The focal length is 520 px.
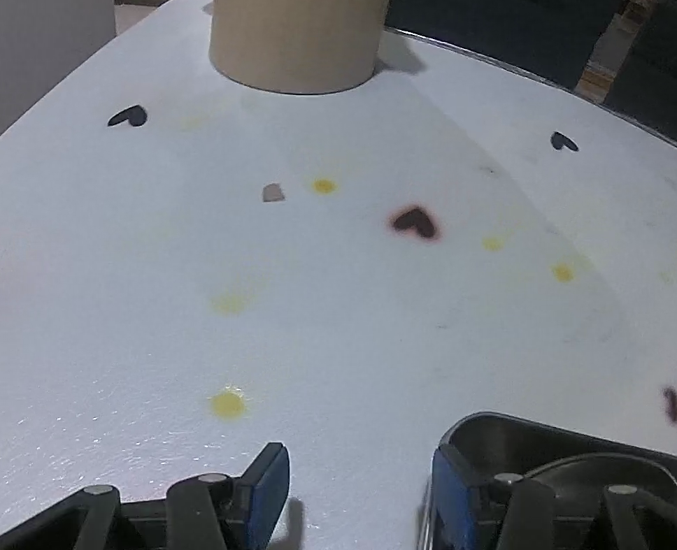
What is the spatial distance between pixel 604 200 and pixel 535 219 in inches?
3.42

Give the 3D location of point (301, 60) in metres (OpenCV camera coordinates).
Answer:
(-0.029, -0.163, 0.372)

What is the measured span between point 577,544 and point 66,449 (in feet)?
0.682

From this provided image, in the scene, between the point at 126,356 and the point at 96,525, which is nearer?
the point at 96,525

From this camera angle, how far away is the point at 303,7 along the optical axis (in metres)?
0.338

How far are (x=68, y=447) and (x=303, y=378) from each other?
0.381 feet

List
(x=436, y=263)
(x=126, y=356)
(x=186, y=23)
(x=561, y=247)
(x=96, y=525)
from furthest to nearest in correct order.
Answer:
(x=186, y=23) > (x=561, y=247) > (x=436, y=263) > (x=126, y=356) > (x=96, y=525)

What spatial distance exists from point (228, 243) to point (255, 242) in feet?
0.050

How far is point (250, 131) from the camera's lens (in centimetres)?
35.6

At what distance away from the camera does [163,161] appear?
1.064ft

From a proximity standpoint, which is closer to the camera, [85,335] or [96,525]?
[96,525]

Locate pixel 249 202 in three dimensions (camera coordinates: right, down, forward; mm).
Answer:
(-54, -44, 312)

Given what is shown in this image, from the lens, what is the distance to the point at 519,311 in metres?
0.291

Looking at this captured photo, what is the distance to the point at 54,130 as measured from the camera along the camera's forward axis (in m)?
0.335

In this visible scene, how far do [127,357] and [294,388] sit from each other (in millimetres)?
83

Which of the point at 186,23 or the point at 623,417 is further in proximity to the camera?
the point at 186,23

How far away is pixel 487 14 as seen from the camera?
2.513ft

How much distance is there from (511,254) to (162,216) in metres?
0.215

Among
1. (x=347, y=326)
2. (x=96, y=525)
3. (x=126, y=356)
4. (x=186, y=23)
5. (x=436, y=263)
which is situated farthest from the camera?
(x=186, y=23)

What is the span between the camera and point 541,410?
0.251 meters

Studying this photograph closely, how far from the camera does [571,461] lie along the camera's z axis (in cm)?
17.0

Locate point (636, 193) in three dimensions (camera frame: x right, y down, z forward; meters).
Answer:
(0.256, -0.078, 0.397)

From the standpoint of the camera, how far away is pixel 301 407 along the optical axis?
0.767 feet
